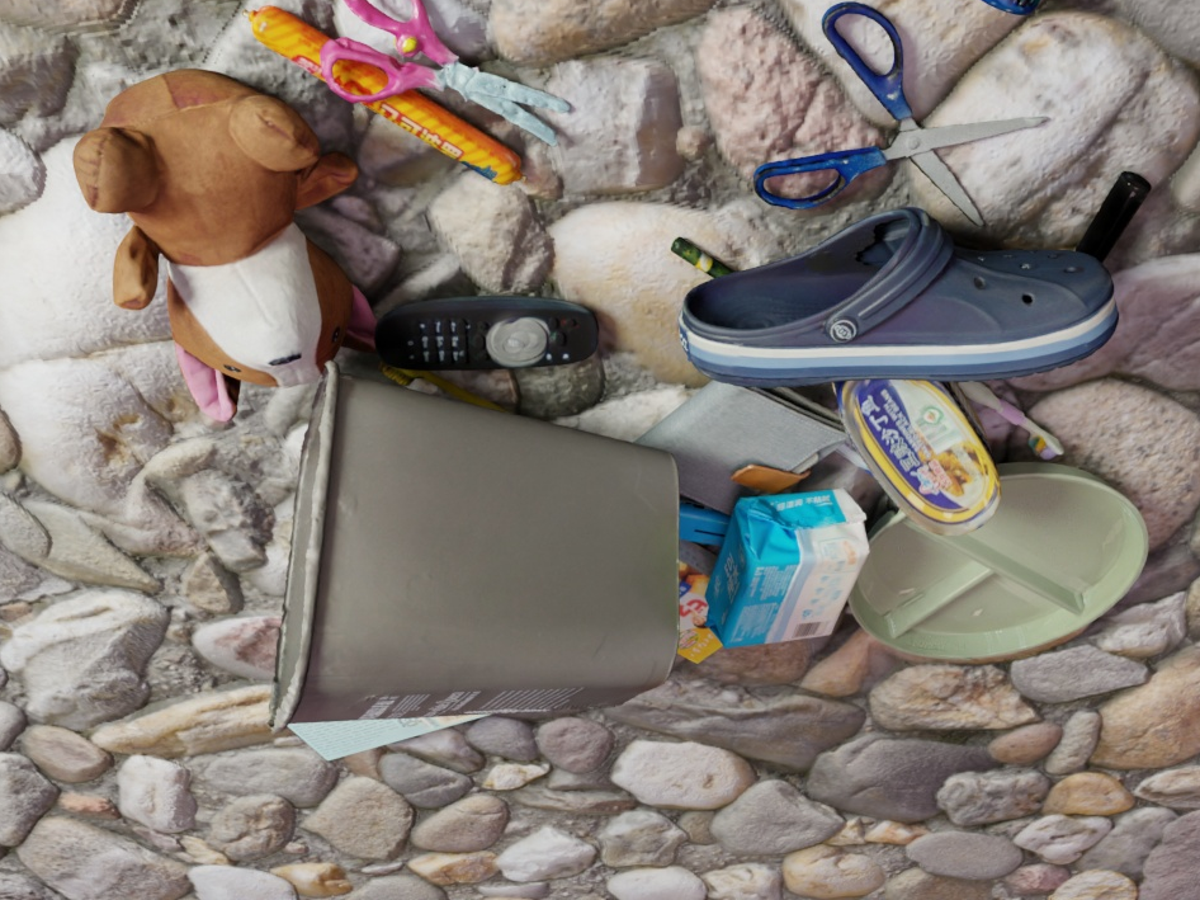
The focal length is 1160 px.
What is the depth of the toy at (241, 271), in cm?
64.2
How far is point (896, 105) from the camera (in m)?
0.653
